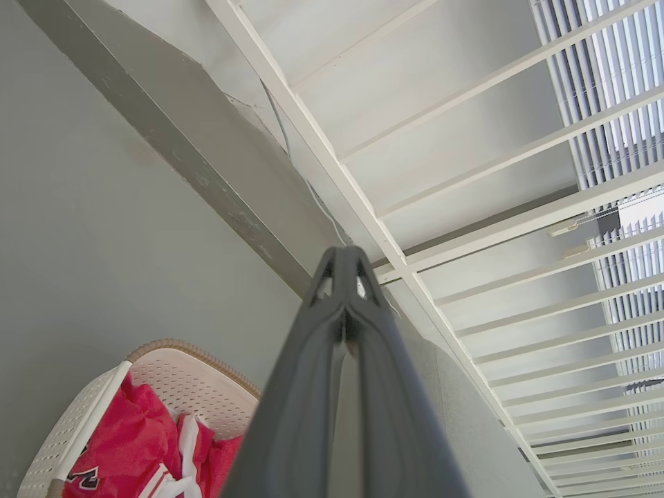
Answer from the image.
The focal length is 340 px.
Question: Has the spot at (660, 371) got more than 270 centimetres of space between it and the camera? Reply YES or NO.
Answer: NO

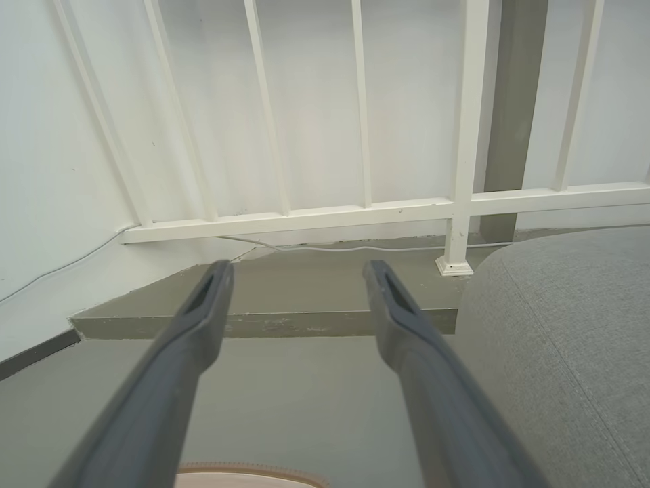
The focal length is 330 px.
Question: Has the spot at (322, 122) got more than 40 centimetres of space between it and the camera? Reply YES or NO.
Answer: YES

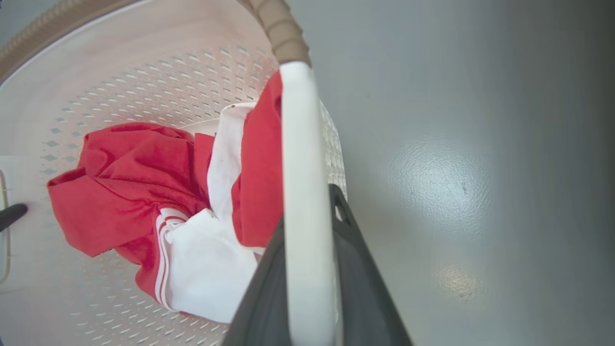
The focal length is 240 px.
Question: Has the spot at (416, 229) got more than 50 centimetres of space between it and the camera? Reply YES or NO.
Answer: NO

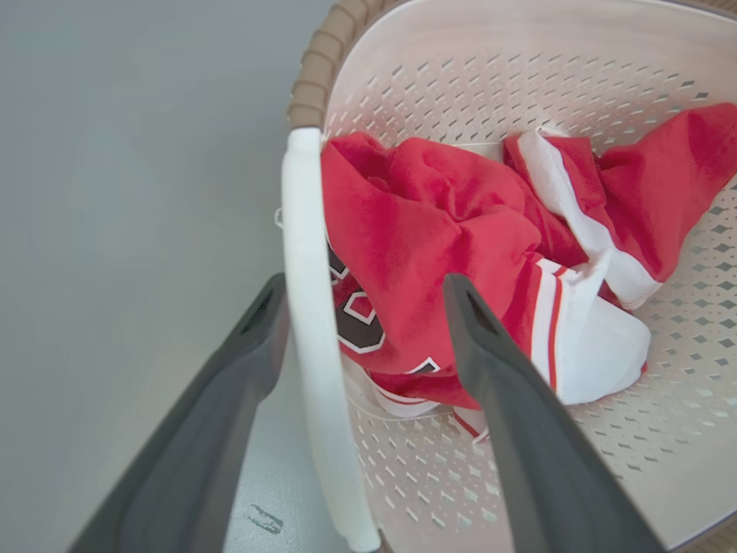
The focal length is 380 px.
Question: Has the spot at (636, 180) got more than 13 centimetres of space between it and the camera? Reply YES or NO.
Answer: YES

